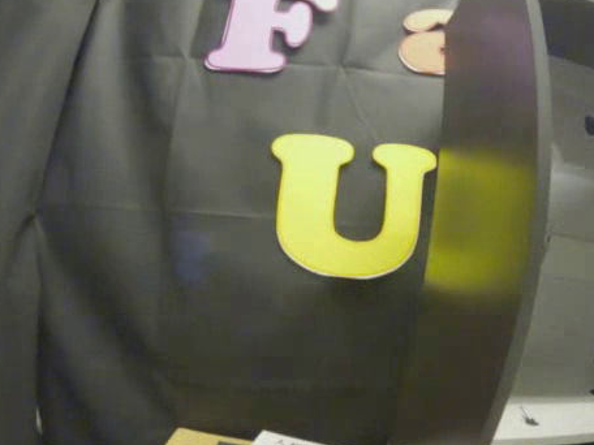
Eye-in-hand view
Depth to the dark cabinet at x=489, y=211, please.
~48.7 cm
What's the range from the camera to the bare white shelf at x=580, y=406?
~45.5 cm
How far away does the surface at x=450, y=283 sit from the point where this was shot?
~61.2 cm
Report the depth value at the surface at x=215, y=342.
~94.8 cm
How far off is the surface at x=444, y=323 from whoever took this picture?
~60.6 cm
